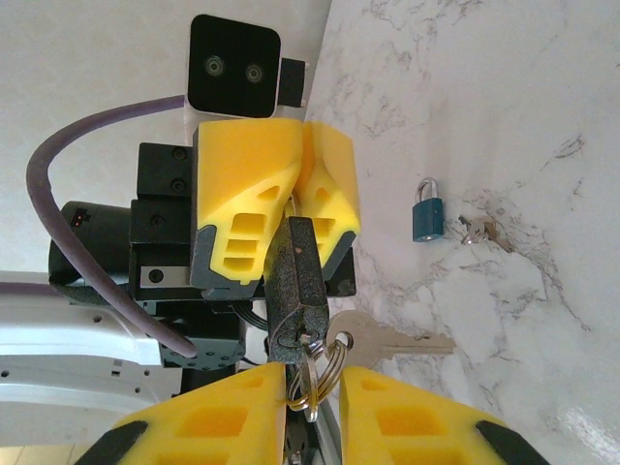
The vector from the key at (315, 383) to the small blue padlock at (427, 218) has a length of 17.7 cm.
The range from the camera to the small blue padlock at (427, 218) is 24.6 cm.
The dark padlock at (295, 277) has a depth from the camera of 9.1 cm.
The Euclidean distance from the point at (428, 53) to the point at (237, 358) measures 27.2 cm.
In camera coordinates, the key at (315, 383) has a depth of 9.3 cm.
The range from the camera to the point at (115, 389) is 36.7 cm.
